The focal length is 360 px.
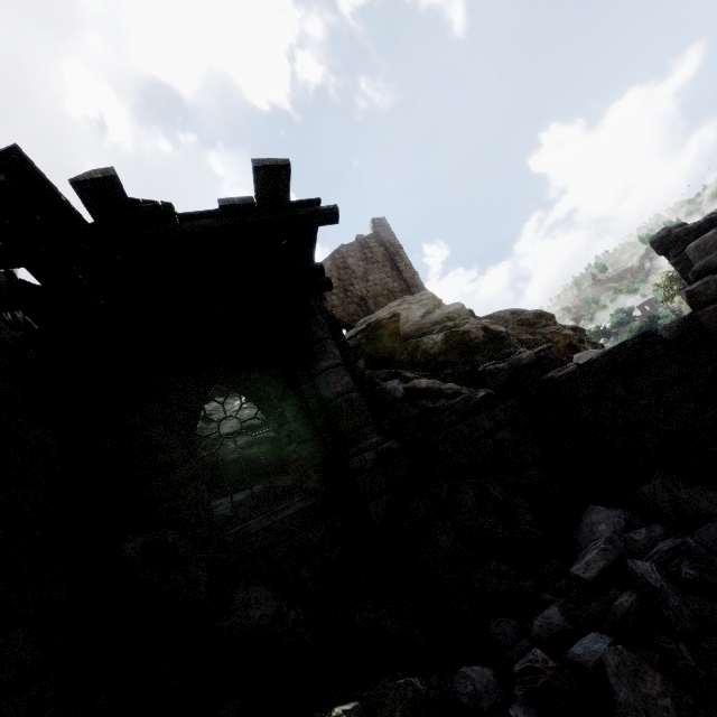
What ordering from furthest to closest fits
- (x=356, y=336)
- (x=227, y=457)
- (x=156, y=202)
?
(x=356, y=336)
(x=227, y=457)
(x=156, y=202)

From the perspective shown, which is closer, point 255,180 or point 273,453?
point 255,180

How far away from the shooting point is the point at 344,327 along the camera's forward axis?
79.5 ft

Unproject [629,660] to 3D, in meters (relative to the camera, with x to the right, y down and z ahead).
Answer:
(2.28, 2.55, 3.03)

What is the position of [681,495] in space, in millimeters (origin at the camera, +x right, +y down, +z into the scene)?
(4962, 2107, 5504)

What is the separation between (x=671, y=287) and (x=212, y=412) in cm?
3387

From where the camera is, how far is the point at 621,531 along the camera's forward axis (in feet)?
18.4

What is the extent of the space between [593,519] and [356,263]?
23.0 metres

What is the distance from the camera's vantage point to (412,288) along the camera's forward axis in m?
26.6

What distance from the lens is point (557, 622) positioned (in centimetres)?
390

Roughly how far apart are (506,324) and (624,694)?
15702 millimetres

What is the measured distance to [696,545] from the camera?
15.0 ft

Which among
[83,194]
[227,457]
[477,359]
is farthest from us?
[477,359]

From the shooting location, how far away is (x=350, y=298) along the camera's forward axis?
25031 millimetres

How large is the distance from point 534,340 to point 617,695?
1493cm

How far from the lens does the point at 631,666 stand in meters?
2.99

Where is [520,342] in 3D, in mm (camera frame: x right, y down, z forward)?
(7303, -733, 16172)

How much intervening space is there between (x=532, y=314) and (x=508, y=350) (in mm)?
4872

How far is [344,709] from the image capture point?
258cm

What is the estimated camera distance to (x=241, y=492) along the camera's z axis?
8.15 m

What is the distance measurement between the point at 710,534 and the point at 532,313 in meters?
13.4

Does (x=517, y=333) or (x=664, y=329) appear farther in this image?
(x=517, y=333)
